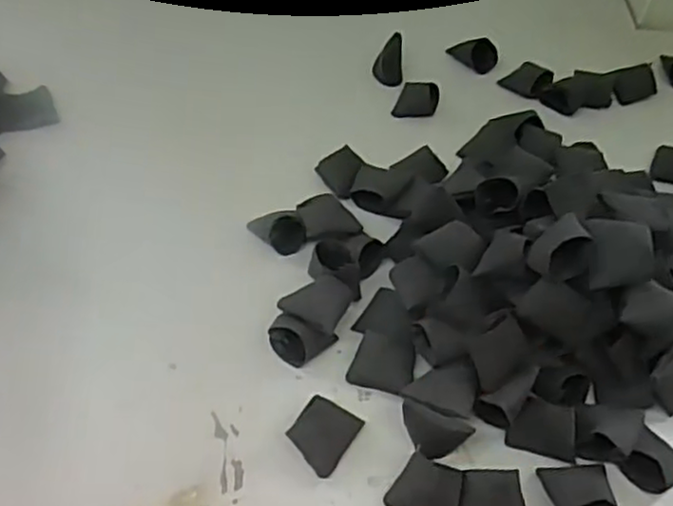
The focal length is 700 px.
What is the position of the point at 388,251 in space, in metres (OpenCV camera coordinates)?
(0.038, -0.001, 0.512)

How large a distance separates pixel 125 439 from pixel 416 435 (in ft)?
0.58

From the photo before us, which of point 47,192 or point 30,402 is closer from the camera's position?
point 30,402

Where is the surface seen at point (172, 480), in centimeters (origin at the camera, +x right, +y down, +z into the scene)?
(-9.7, 13.4, 41.4)

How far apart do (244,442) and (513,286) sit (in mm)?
199

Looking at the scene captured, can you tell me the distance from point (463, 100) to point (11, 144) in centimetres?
38.8

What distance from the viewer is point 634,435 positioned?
0.42m

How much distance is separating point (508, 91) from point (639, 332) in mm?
294

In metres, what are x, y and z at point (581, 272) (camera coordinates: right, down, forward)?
(0.149, 0.012, 0.427)

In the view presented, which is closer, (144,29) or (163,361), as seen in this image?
(163,361)

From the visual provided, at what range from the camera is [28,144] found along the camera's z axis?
0.57 meters

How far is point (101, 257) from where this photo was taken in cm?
50.9

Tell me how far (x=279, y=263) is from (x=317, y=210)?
48 millimetres

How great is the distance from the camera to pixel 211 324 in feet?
1.58

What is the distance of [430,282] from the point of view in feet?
1.53

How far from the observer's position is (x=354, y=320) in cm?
49.1

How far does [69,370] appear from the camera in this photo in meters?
0.46

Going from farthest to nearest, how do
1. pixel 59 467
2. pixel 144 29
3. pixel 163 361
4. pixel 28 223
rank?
pixel 144 29 > pixel 28 223 > pixel 163 361 > pixel 59 467

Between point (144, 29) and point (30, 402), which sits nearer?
point (30, 402)

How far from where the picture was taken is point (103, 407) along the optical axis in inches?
17.40

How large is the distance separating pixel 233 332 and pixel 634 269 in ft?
0.85

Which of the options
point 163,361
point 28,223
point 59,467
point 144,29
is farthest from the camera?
point 144,29

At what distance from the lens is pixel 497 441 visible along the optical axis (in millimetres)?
444
